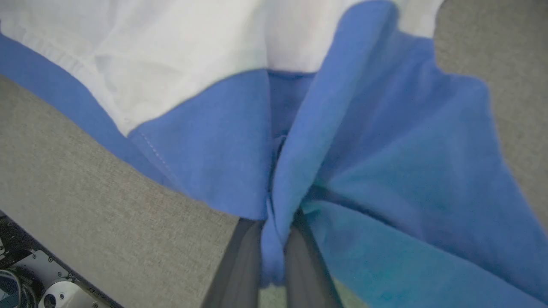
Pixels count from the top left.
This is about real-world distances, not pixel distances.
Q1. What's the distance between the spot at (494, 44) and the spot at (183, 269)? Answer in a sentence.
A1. Going straight from the spot at (494, 44) to the spot at (183, 269) covers 21.6 cm.

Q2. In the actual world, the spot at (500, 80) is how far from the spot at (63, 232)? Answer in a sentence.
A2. The 3D distance between the spot at (500, 80) and the spot at (63, 232) comes to 26.7 cm.

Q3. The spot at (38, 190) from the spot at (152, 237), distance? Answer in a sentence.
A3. As the crow flies, the spot at (38, 190) to the spot at (152, 237) is 8.0 cm.

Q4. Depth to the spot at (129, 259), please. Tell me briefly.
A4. The spot at (129, 259) sits 12.4 cm from the camera.

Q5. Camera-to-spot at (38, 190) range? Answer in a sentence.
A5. The distance from the camera to the spot at (38, 190) is 12.5 cm.

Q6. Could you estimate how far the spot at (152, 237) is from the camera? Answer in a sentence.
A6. The spot at (152, 237) appears at a camera distance of 12.3 cm.

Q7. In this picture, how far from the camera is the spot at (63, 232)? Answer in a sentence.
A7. The camera is separated from the spot at (63, 232) by 12.4 cm.

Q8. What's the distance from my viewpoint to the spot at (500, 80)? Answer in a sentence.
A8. By my estimate, the spot at (500, 80) is 10.7 cm from the camera.

